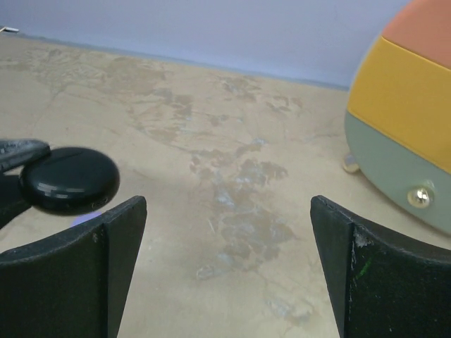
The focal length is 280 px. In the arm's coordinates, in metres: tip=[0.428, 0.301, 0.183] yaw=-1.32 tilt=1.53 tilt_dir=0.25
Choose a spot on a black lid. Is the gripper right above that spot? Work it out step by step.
Black lid: pixel (74, 181)
Spot straight below the gripper: (230, 284)
Gap right in the picture ≈ -0.082 m
Gap up in the picture ≈ 0.008 m
Picture right, in the arm's axes = (cos(yaw), sin(yaw)) = (cos(-1.32), sin(-1.32)) = (0.248, -0.969)
Picture up, in the arm's axes = (-sin(yaw), cos(yaw)) = (0.969, 0.248)
Move = gap right × picture right + gap up × picture up = -0.082 × (0.248, -0.969) + 0.008 × (0.969, 0.248) = (-0.013, 0.081) m
New position = tip + move = (0.428, 0.301) + (-0.013, 0.081) = (0.415, 0.382) m
Distance to move = √((-0.013)² + 0.081²) = 0.082 m
Lined up (within 0.02 m)? 0.082 ≥ 0.02, so no
